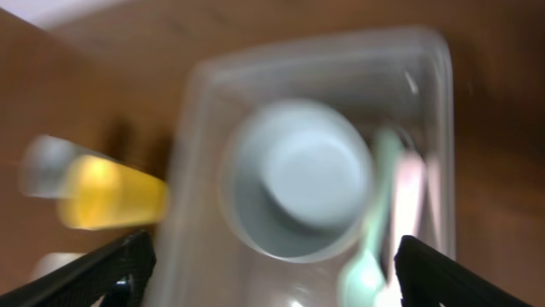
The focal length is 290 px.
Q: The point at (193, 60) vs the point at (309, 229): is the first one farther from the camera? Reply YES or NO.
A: YES
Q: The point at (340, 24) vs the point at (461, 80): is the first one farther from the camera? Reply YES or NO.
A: YES
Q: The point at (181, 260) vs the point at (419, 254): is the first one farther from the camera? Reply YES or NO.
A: YES
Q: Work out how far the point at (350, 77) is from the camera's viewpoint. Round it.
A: Around 20 centimetres
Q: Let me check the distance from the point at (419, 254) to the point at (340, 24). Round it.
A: Around 30 centimetres
